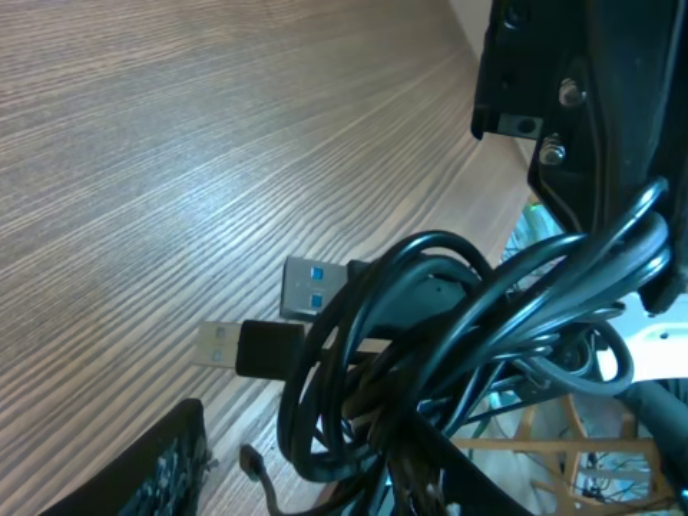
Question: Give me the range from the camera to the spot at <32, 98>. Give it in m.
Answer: around 0.264 metres

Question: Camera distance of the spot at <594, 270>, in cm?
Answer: around 10.4 centimetres

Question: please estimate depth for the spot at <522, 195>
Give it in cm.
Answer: around 83.3 centimetres

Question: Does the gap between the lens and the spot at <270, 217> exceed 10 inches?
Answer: yes

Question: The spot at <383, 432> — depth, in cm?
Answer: around 9.4 centimetres

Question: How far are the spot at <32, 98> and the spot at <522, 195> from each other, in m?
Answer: around 0.754 metres

